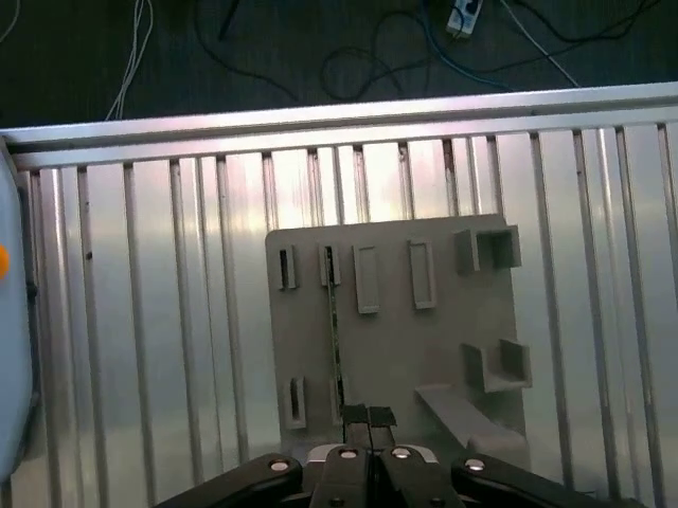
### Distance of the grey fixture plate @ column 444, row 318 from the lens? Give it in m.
about 0.355 m

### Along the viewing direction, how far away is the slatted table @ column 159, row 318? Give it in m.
about 0.356 m

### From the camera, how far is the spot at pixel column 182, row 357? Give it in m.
about 0.355 m

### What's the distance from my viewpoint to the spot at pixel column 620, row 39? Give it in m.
about 1.269 m

